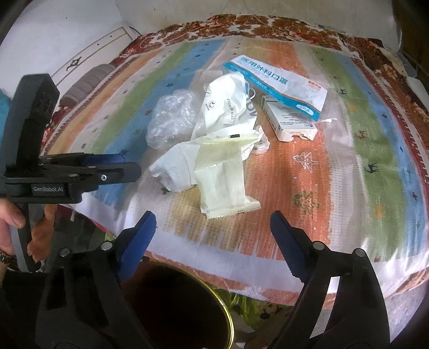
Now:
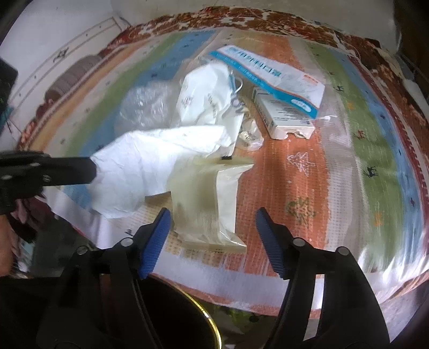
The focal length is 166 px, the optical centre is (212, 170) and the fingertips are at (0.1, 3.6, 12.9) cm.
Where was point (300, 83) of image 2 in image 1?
[304, 89]
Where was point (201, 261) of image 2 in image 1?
[219, 247]
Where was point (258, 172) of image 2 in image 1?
[268, 170]
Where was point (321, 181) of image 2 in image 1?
[323, 177]
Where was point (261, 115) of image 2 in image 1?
[269, 120]
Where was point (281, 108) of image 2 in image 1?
[287, 113]
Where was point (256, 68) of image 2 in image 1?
[265, 76]
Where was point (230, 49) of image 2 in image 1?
[242, 60]
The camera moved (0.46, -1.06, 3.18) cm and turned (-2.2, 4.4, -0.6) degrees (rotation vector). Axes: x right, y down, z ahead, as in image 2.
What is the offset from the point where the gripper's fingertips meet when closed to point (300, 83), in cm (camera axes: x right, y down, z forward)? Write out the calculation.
In image 1: (304, 89)
Lens distortion: too large to triangulate
Estimated depth ≈ 20.2 cm
Right of the camera ≈ 13.4 cm
Down from the camera ≈ -13.2 cm
Offset = (right, down, depth) - fingertips = (13.4, -13.2, 20.2) - (0.1, 3.6, 12.9) = (13.3, -16.8, 7.3) cm
Between the fingers? no
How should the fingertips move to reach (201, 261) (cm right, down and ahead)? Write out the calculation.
In image 1: (219, 247)
Lens distortion: too large to triangulate
Estimated depth ≈ 15.4 cm
Right of the camera ≈ -1.2 cm
Down from the camera ≈ 9.6 cm
Offset = (right, down, depth) - fingertips = (-1.2, 9.6, 15.4) - (0.1, 3.6, 12.9) = (-1.3, 6.0, 2.5) cm
Between the fingers? no
